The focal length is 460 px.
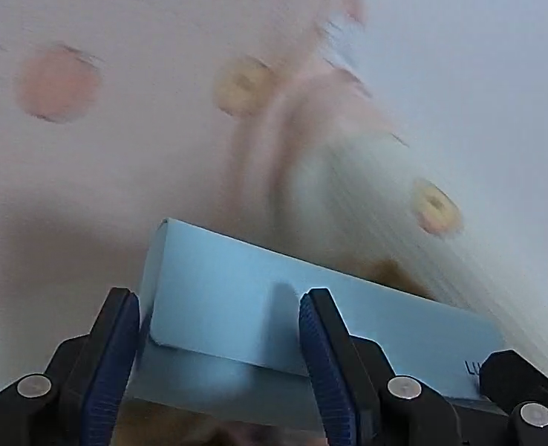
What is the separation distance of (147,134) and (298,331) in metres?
0.341

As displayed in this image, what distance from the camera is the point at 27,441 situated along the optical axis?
6.0cm

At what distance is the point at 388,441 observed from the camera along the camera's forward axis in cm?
7.2

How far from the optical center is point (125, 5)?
1.108 ft

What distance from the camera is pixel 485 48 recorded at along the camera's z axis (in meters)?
0.423

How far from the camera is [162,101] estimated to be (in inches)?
16.43

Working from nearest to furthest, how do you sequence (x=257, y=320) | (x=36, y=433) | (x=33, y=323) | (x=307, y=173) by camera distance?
(x=36, y=433), (x=257, y=320), (x=33, y=323), (x=307, y=173)

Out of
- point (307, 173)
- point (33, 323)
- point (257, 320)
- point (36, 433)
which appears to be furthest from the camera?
point (307, 173)

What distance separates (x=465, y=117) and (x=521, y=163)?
0.256 feet

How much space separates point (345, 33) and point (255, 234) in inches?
10.18

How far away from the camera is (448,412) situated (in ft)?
0.241

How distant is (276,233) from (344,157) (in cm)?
12.1

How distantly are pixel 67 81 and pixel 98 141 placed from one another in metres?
0.066

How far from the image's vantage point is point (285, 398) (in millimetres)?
121

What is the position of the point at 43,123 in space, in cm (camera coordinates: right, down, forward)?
(-19.2, -8.2, 34.0)

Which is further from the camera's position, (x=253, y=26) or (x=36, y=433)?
(x=253, y=26)

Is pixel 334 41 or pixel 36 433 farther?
pixel 334 41

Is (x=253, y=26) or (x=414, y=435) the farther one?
(x=253, y=26)

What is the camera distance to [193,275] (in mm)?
123

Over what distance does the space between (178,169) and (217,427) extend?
0.853ft

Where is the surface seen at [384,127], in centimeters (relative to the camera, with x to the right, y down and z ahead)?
(11.3, -9.5, 44.9)

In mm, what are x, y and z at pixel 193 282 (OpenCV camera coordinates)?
(-22, 16, 122)

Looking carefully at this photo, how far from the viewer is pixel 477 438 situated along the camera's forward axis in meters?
0.071
